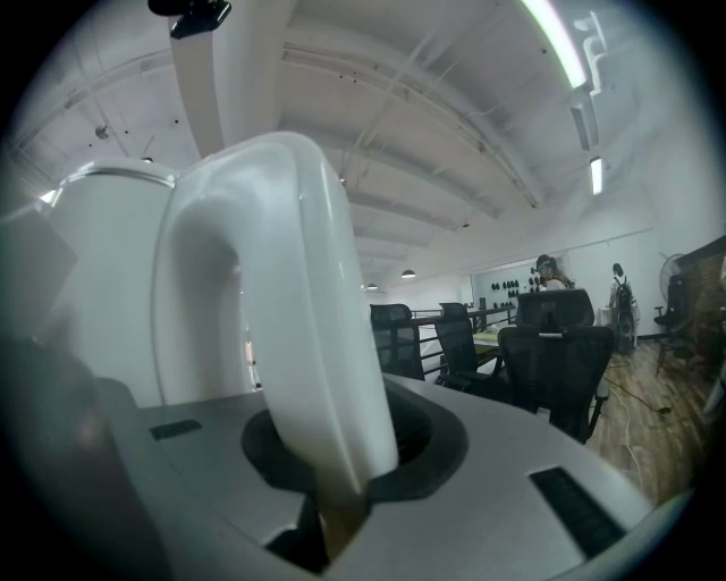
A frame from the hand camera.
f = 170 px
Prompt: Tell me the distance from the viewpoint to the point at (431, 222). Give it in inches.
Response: 182.9 inches from the camera.

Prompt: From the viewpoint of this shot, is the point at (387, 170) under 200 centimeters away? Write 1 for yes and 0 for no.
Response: 0

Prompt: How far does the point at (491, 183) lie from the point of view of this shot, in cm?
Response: It's 284.7 centimeters away.

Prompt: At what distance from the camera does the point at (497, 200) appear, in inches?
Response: Roughly 133.4 inches.

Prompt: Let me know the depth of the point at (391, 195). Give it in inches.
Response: The point at (391, 195) sits about 146.9 inches away.

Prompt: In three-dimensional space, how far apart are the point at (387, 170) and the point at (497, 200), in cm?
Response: ~295.8 centimeters

